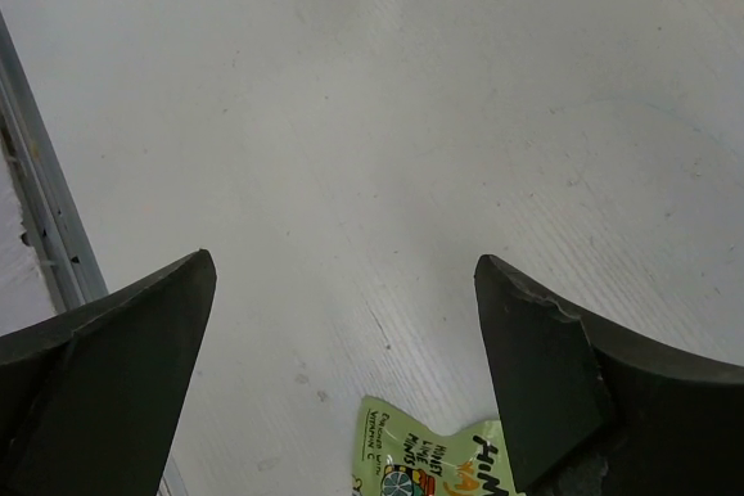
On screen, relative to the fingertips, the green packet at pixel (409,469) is lower.
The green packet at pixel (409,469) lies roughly 0.16 metres from the fingertips.
